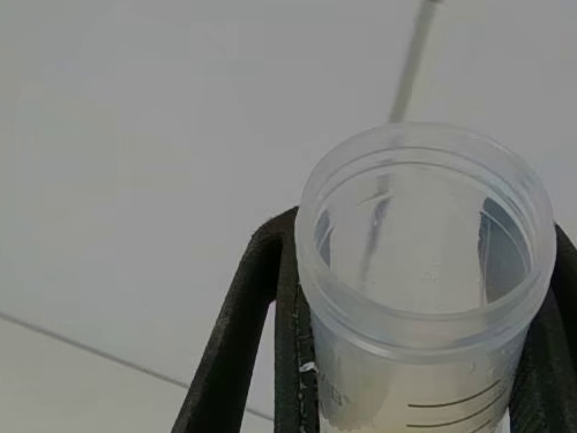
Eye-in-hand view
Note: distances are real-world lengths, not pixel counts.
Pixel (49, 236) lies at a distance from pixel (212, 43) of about 18.6 cm.
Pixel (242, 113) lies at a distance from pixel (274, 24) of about 4.6 cm.
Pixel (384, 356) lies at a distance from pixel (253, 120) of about 23.9 cm.
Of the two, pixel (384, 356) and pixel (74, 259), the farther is pixel (74, 259).
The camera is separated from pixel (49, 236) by 43.7 cm.
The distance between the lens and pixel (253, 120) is 32.4 cm.
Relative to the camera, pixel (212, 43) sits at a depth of 30.7 cm.
